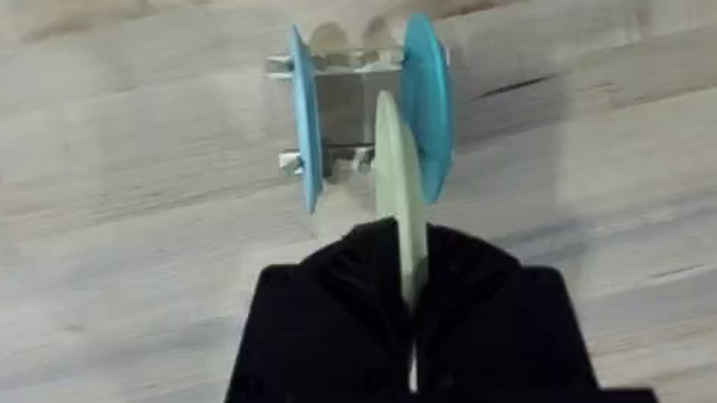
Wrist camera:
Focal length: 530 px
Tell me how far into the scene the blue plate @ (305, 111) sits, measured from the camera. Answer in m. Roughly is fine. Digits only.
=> 0.28
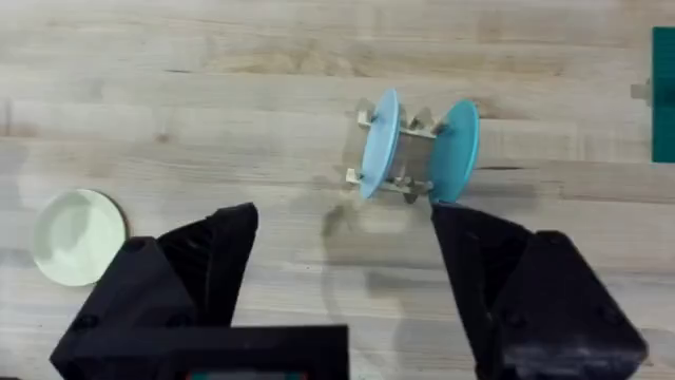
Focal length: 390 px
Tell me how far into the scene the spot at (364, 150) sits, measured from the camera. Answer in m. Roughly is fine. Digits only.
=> 0.46
